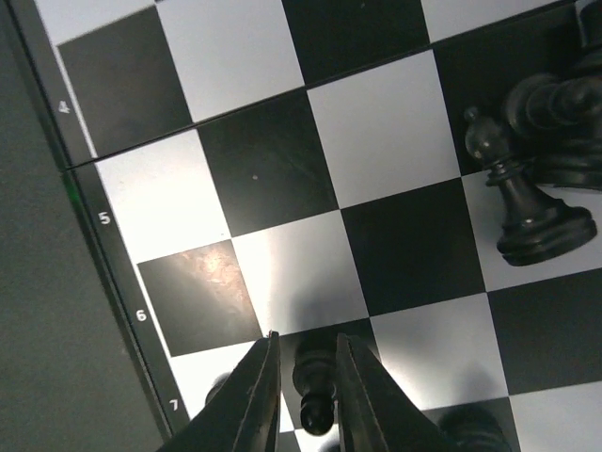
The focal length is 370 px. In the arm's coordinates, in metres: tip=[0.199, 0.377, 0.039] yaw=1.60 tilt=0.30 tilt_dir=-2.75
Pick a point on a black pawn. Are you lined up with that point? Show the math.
Black pawn: pixel (314, 364)
Where the gripper would land: (311, 335)
Error right in the picture ≈ 0.002 m
Error up in the picture ≈ -0.009 m
Picture right, in the arm's axes = (cos(yaw), sin(yaw)) = (cos(1.60), sin(1.60)) = (-0.029, 1.000)
Picture up, in the arm's axes = (-sin(yaw), cos(yaw)) = (-1.000, -0.029)
Move = error right × picture right + error up × picture up = 0.002 × (-0.029, 1.000) + (-0.009) × (-1.000, -0.029) = (0.009, 0.002) m
Goal = tip + move = (0.199, 0.377) + (0.009, 0.002) = (0.208, 0.379) m
Length of the move = √(0.009² + 0.002²) = 0.009 m
Lined up (within 0.02 m)? 0.009 < 0.02, so yes
